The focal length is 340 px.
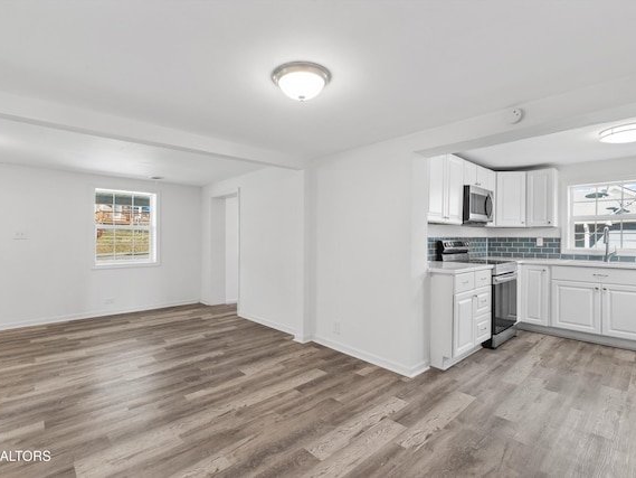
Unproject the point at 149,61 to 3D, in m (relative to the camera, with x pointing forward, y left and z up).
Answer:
(1.86, 0.94, 0.99)

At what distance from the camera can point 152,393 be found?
2787 millimetres

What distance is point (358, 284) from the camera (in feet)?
12.2

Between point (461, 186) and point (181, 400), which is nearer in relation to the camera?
point (181, 400)

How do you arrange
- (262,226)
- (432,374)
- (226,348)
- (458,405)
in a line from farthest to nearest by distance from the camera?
(262,226) → (226,348) → (432,374) → (458,405)

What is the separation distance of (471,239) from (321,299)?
258 cm

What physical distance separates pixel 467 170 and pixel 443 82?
246 centimetres

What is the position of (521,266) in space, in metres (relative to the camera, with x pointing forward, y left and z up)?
(4.72, -2.77, -0.38)

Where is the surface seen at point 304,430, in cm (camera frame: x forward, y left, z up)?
(230, 9, -130)

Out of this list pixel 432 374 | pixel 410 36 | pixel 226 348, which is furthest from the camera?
pixel 226 348

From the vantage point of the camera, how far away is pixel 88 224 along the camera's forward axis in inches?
207

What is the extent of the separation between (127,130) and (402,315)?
2.93 metres

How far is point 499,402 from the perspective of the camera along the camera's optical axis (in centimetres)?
272

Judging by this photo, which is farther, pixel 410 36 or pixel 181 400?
pixel 181 400

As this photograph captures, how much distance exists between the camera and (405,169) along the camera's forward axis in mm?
3279

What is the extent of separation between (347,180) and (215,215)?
11.1 ft

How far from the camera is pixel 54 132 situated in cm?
317

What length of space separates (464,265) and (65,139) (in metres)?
4.42

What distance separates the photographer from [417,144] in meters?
3.15

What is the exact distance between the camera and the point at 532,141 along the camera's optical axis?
12.2 feet

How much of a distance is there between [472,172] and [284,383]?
3445 millimetres

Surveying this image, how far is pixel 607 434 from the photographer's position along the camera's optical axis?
2.32 meters
